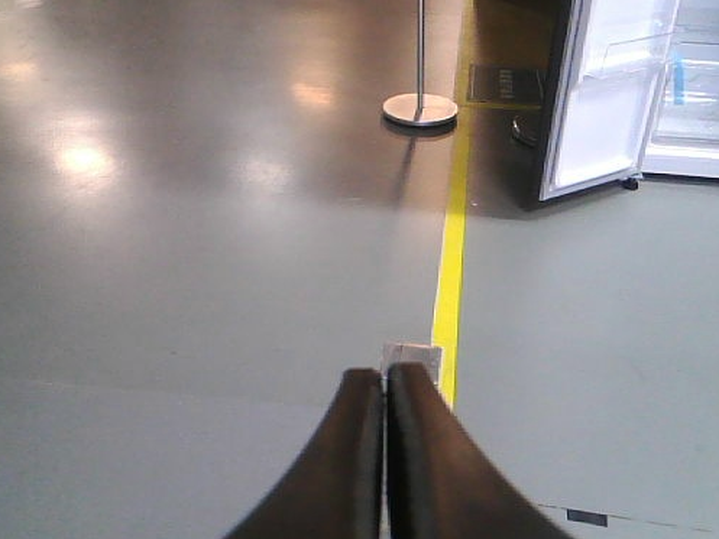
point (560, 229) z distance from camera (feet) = 6.2
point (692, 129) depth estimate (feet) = 6.8
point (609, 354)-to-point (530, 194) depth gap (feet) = 1.6
